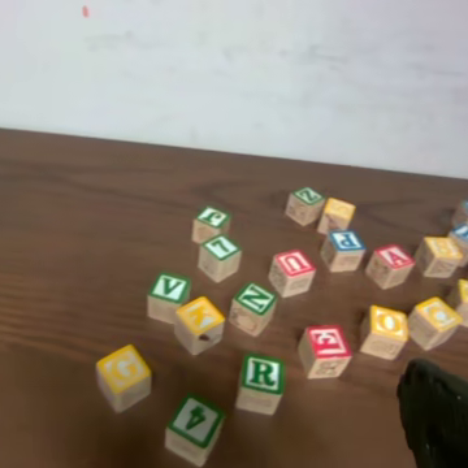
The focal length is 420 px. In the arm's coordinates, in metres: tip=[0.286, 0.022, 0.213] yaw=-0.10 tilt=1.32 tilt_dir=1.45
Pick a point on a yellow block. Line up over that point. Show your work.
Yellow block: at (121, 368)
Going straight down, the gripper lands: below the picture
Error right in the picture ≈ -0.034 m
Error up in the picture ≈ 0.118 m
Picture right, in the arm's axes = (cos(yaw), sin(yaw)) = (cos(-0.10), sin(-0.10)) = (0.995, -0.100)
Picture up, in the arm's axes = (-sin(yaw), cos(yaw)) = (0.100, 0.995)
Move = error right · picture right + error up · picture up = -0.034 · (0.995, -0.100) + 0.118 · (0.100, 0.995) = (-0.022, 0.121) m
Target = tip + move = (0.286, 0.022) + (-0.022, 0.121) = (0.264, 0.143) m
Length of the move = √((-0.022)² + 0.121²) = 0.123 m
Lined up before the move (within 0.02 m)? 0.123 ≥ 0.02, so no
